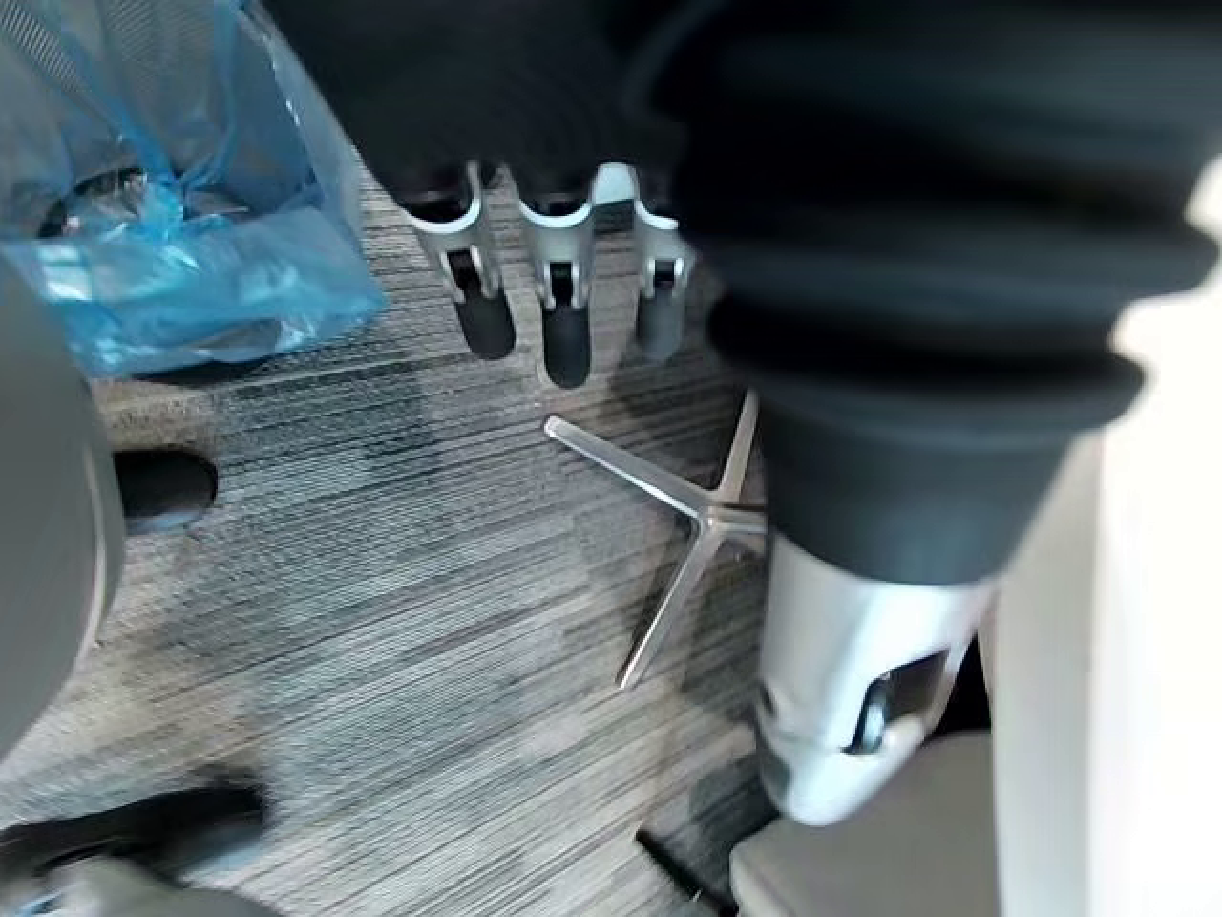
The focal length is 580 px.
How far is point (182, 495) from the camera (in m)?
0.488
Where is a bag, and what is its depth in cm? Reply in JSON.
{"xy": [180, 172], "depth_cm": 39.0}
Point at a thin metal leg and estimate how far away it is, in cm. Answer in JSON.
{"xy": [707, 543], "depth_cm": 69.6}
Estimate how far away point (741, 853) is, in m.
0.695
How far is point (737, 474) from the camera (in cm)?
77.4
